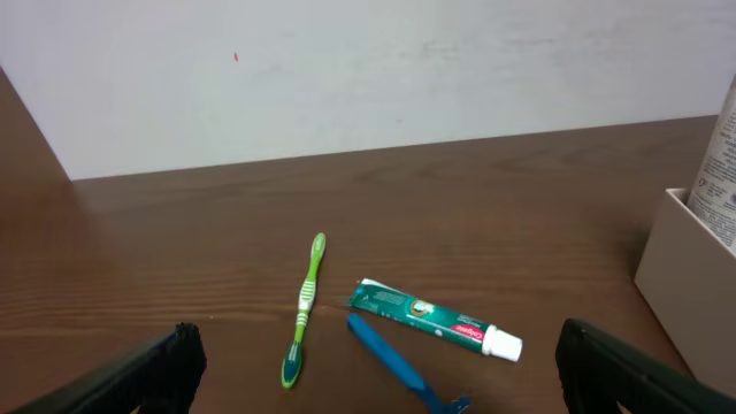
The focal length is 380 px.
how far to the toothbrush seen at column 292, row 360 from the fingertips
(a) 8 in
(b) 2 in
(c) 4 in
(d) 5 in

a

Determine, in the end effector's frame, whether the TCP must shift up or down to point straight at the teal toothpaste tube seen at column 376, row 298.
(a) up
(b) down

b

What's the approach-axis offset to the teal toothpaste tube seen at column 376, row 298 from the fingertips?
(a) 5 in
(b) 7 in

b

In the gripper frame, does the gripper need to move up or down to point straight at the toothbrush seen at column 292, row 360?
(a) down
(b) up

a

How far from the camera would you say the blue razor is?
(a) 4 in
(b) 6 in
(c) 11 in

c

